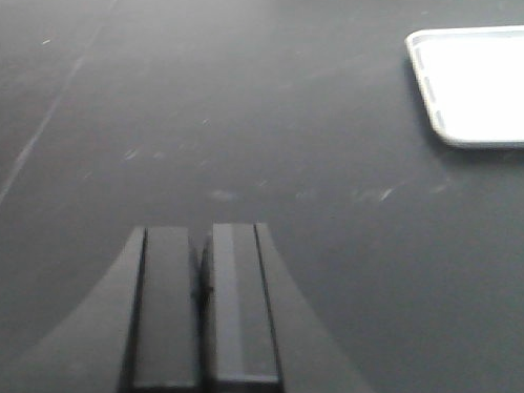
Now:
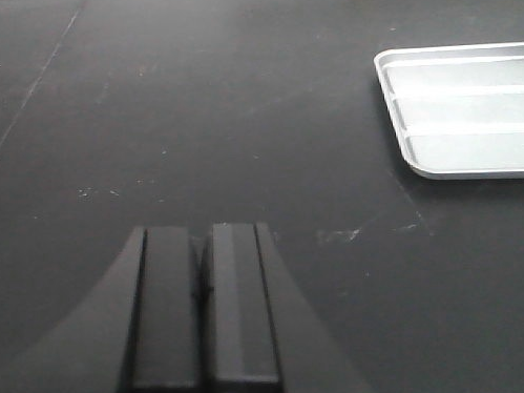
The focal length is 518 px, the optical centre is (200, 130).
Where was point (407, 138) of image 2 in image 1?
[438, 111]
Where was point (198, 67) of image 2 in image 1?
[235, 46]
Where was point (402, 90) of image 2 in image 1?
[433, 68]
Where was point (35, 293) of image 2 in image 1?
[89, 238]
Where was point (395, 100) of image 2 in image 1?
[426, 77]
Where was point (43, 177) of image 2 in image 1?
[92, 140]
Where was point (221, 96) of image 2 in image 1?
[257, 71]
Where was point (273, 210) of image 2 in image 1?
[308, 172]
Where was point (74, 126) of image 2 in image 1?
[118, 97]
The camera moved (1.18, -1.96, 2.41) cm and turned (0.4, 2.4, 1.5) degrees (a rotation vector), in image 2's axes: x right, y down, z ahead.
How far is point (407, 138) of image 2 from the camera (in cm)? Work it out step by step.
In image 1: (438, 111)
Lens distortion: small
Without the rotation = (438, 111) rotated by (-0.4, -2.4, -1.5) degrees = (412, 109)
Shift in y = 109 - 138 = -29 px
Pixels from centre = 109 - 130 = -21 px
Depth = (focal length * move down - pixels from centre * move ahead) / shift = (518 * (-1.96) - (-21) * 2.41) / (-29) = (-1015.28 - (-50.61)) / (-29) = -964.67 / (-29) = 33.3 cm
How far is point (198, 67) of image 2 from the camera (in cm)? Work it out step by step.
In image 1: (235, 46)
Lens distortion: small
Without the rotation = (235, 46) rotated by (-0.4, -2.4, -1.5) degrees = (211, 49)
Shift in y = 49 - 67 = -18 px
Pixels from centre = 49 - 130 = -81 px
Depth = (focal length * move down - pixels from centre * move ahead) / shift = (518 * (-1.96) - (-81) * 2.41) / (-18) = (-1015.28 - (-195.21)) / (-18) = -820.07 / (-18) = 45.6 cm
